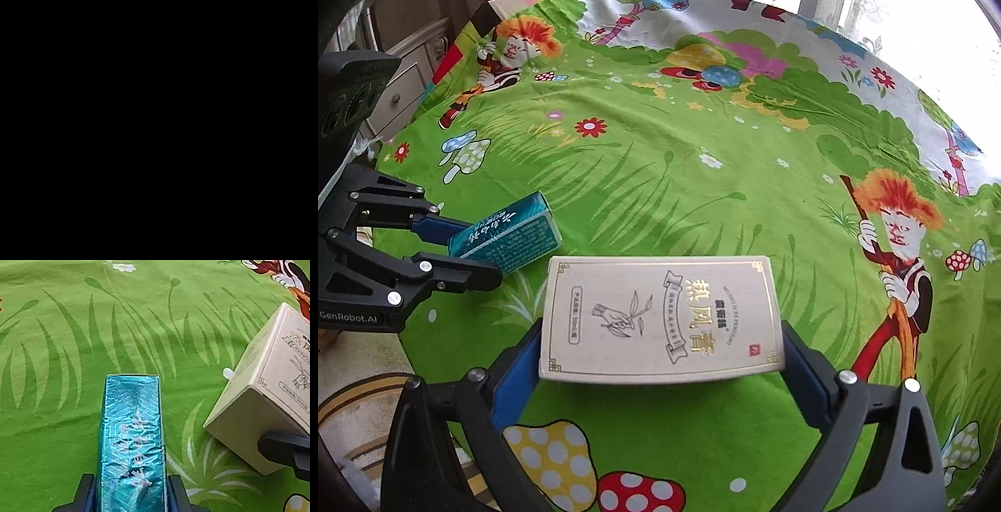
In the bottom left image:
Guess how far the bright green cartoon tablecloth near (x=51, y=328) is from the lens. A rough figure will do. about 18 cm
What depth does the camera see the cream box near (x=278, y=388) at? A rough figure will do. about 13 cm
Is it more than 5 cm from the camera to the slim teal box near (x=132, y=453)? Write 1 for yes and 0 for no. 1
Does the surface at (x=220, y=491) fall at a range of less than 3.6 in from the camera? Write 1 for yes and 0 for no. 0
